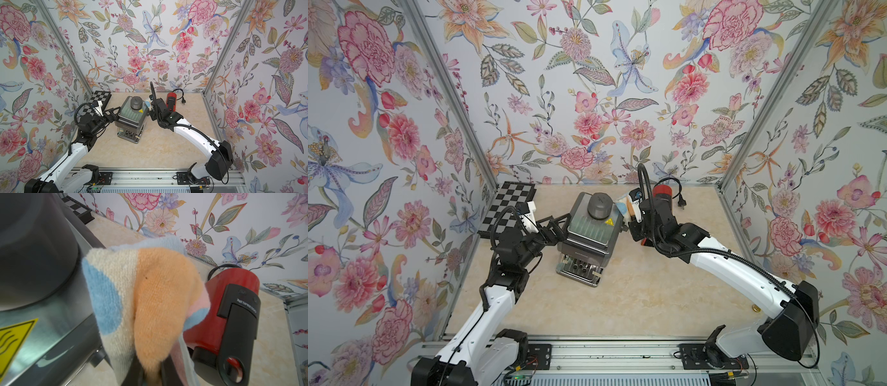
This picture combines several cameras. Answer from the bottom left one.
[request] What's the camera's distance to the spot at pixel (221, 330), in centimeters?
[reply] 17.0
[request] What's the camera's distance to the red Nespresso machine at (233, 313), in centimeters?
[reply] 17.6
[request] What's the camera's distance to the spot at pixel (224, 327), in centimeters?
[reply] 17.2
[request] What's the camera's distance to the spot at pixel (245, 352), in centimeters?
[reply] 14.8
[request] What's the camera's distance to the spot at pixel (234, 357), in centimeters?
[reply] 14.6
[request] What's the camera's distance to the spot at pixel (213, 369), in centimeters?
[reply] 15.0
